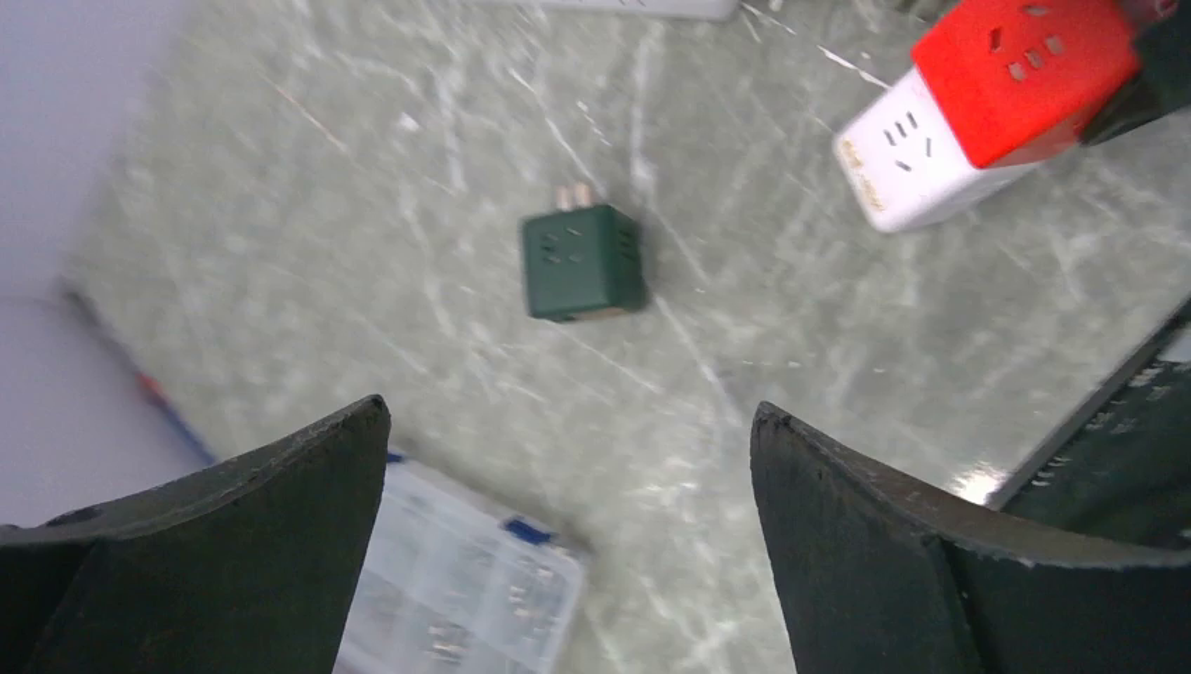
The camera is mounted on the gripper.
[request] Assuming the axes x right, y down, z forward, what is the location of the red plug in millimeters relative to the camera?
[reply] (149, -96, 208)
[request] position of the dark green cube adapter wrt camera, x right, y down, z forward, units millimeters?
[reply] (-7, -52, 329)
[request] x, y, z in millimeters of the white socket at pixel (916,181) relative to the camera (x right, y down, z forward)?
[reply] (140, -69, 261)
